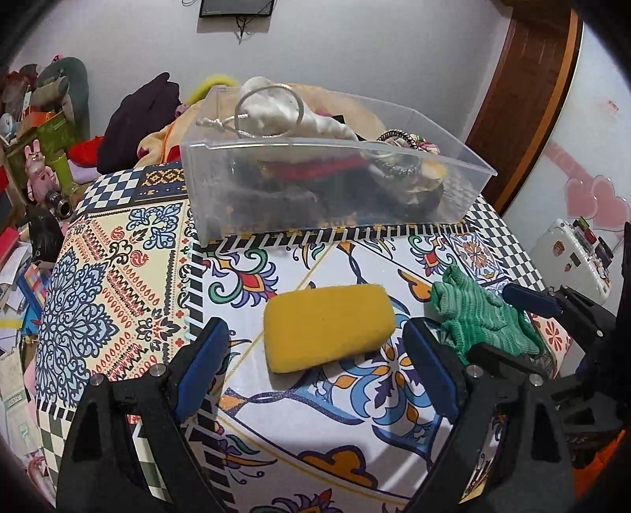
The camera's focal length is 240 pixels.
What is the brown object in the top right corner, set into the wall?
A wooden door
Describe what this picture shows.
Robot grippers reach over a table with a colourful patterned cloth, on which sit a yellow sponge, a green knitted item and a clear plastic bin of assorted things, in a cluttered room.
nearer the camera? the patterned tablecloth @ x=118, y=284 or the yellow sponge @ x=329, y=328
the yellow sponge
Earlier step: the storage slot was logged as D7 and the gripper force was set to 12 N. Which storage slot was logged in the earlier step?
The storage slot logged was D7.
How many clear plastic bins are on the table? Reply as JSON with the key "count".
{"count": 1}
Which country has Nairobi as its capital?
Kenya
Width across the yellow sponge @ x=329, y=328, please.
0.035 m
